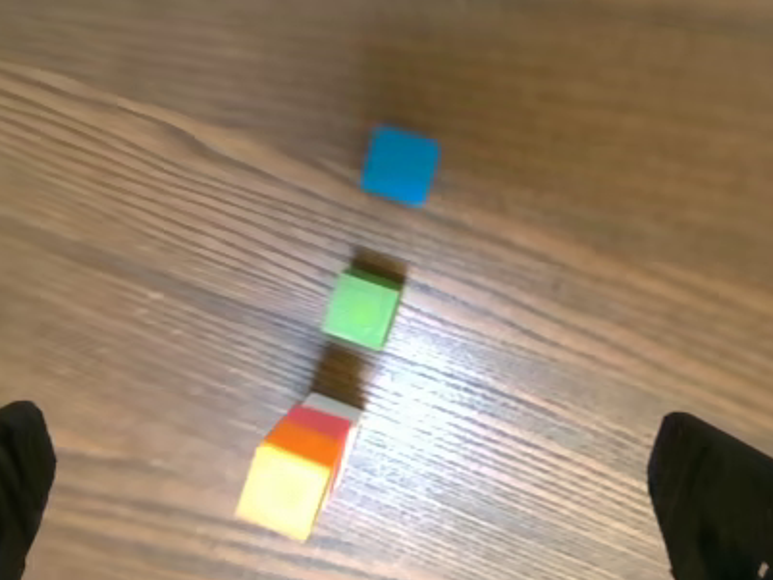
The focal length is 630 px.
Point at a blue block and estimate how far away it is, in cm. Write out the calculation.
Pixel: (401, 158)
Opposite edges: (368, 156), (432, 176)
Size in pixels = √((432 - 368)² + (176 - 156)²) = 67 px
Actual size ≈ 2.7 cm
Depth = focal length · actual size / size in pixels = 630 · 2.7 / 67 = 25.4 cm
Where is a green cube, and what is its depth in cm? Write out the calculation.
Pixel: (363, 305)
Opposite edges: (351, 342), (373, 274)
Size in pixels = √((373 - 351)² + (342 - 274)²) = 71 px
Actual size ≈ 2.9 cm
Depth = focal length · actual size / size in pixels = 630 · 2.9 / 71 = 25.7 cm
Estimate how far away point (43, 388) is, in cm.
30.8
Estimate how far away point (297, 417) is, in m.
0.246
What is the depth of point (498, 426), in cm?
27.4
